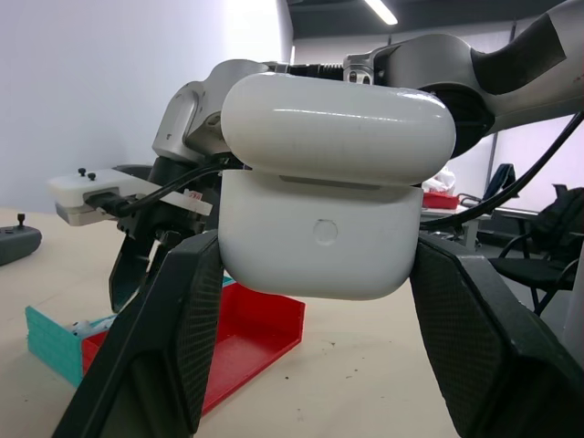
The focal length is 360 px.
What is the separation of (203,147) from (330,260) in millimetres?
214

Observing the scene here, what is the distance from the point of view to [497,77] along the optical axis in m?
0.27

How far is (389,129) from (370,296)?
0.136 ft

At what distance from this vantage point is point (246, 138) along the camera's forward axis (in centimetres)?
7.8

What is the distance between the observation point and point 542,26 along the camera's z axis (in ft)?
0.83

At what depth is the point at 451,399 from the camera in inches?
2.88

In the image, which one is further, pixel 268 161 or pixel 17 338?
pixel 17 338

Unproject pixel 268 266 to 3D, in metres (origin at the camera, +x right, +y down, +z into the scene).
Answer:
(-0.005, 0.011, 0.089)

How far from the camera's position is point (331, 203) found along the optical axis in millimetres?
88

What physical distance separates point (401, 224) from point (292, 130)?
3.5cm

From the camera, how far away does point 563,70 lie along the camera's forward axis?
24.9cm

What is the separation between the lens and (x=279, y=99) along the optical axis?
7.6 centimetres

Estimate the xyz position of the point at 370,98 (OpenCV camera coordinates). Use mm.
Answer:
(17, -27, 77)

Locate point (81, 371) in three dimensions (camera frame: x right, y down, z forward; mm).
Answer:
(-151, 109, 258)

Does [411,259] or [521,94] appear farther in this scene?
[521,94]

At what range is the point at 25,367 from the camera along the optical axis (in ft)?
0.92

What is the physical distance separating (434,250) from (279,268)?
0.04 meters

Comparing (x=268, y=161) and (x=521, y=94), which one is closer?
(x=268, y=161)

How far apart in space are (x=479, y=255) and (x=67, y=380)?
0.995 feet

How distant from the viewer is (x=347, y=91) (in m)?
0.08

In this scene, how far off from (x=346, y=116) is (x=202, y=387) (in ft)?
0.21
